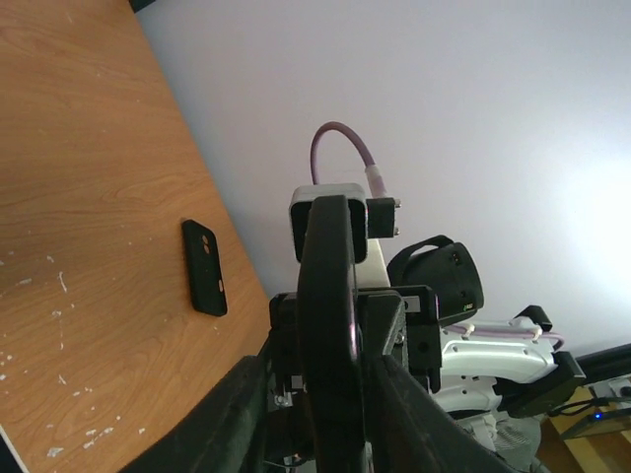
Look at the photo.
The camera is separated from the spot at (x=422, y=118) by 0.720 metres.
Looking at the spot at (x=359, y=177) and the spot at (x=111, y=264), the one further back is the spot at (x=359, y=177).
Looking at the spot at (x=94, y=372) and the spot at (x=600, y=47), what sits nearer the lens is the spot at (x=94, y=372).
The estimated depth of the spot at (x=103, y=400) from the camera is 0.353 metres.
From the viewpoint of this photo, the spot at (x=151, y=129) is 0.617 metres away.
